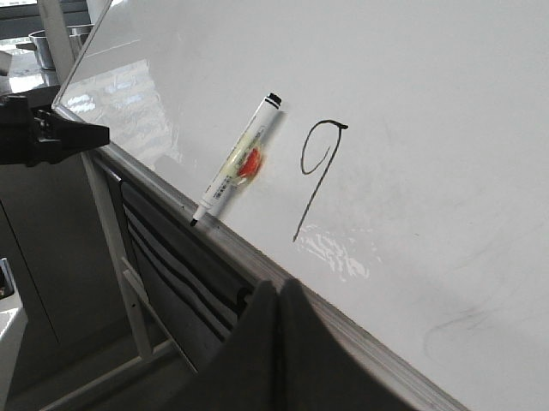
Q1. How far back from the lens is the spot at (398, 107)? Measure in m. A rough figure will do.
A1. approximately 0.31 m

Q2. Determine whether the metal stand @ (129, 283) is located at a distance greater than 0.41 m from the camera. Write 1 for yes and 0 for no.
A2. 1

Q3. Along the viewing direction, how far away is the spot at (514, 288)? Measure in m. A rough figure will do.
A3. approximately 0.22 m

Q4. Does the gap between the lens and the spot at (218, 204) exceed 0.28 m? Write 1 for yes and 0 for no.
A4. 1

